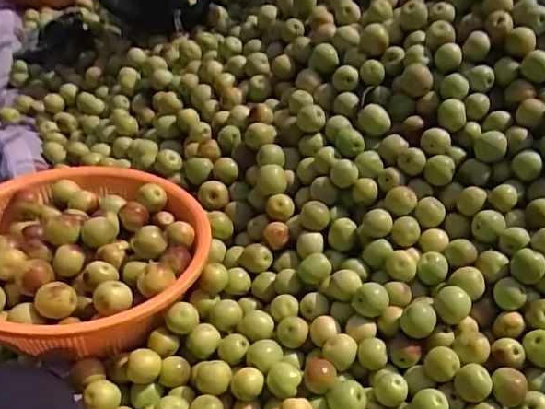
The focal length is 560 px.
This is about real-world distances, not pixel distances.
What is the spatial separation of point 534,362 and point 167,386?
0.360 m

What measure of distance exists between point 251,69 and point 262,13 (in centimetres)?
9.5

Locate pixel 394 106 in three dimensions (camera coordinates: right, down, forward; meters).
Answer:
(0.149, -0.118, 0.689)

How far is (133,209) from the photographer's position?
668mm

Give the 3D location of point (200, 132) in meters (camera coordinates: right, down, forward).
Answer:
(-0.096, -0.096, 0.792)

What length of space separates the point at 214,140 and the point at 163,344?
0.290m

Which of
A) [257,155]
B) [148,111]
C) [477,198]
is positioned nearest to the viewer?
[477,198]

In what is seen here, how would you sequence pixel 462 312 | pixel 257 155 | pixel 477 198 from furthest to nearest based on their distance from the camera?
pixel 257 155 → pixel 477 198 → pixel 462 312

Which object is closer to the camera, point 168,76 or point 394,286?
point 394,286

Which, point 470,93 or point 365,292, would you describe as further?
point 470,93

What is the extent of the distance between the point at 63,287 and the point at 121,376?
103 millimetres

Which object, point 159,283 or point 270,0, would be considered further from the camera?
point 270,0

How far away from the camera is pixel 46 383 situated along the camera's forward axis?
19.36 inches

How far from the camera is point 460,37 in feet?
2.278

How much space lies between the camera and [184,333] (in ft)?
1.860

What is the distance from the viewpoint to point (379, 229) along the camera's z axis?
1.968 ft

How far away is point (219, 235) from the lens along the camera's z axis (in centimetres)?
67.3

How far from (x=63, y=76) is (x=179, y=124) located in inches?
18.54

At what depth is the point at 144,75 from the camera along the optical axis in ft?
3.243

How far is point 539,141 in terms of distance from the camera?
0.609 metres

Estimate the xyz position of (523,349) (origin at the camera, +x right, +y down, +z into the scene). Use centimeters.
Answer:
(23.9, 13.7, 50.2)

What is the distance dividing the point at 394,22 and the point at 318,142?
7.21 inches

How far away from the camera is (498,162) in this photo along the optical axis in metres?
0.620
